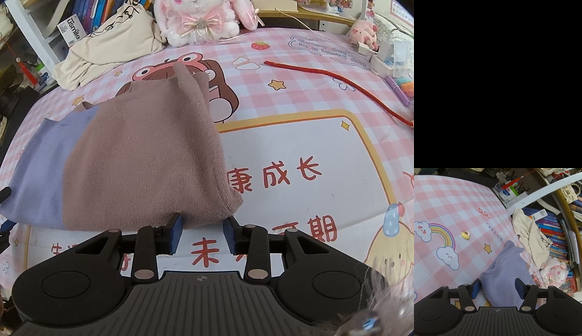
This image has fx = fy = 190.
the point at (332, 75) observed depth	0.230 m.
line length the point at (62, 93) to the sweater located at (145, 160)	0.479 m.
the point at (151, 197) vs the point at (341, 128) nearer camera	The point at (151, 197).
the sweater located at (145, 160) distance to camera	0.166 m.
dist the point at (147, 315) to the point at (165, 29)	0.456 m.
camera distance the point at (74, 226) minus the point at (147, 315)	0.120 m.
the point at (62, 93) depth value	0.417 m.
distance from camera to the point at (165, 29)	0.330 m.
